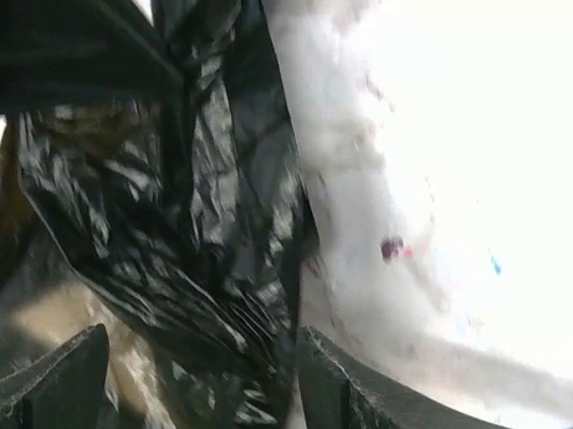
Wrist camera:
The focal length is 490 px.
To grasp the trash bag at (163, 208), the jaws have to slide left.
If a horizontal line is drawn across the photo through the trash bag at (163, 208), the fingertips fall below it.
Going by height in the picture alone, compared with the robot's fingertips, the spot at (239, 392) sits lower.
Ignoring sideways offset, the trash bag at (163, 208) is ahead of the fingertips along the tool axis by 72 mm.
